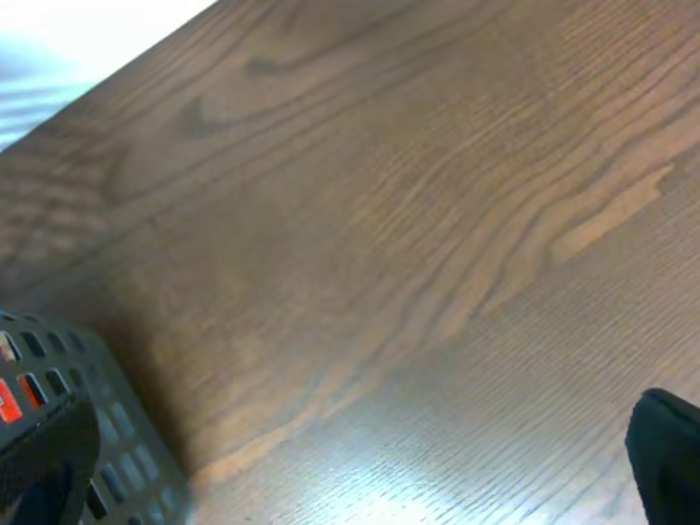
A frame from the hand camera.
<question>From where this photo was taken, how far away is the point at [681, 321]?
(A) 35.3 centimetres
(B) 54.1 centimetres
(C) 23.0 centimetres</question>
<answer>A</answer>
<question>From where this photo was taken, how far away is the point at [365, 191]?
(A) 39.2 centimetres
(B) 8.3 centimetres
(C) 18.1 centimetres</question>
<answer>A</answer>
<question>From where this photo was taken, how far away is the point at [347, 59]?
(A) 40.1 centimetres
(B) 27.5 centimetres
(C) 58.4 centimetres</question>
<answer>A</answer>
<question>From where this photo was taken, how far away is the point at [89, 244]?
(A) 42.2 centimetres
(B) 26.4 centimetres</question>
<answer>A</answer>
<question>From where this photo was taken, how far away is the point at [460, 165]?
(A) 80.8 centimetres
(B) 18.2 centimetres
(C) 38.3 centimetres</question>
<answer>C</answer>
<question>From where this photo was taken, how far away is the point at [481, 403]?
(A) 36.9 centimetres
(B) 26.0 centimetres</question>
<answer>A</answer>
